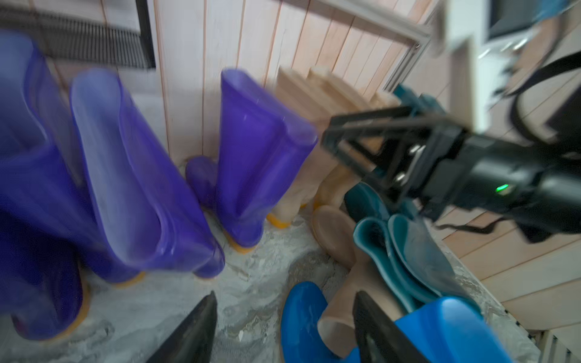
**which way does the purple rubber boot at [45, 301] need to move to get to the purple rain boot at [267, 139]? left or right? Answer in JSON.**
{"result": "right"}

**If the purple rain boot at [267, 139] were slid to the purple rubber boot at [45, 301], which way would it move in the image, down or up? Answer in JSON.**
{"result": "down"}

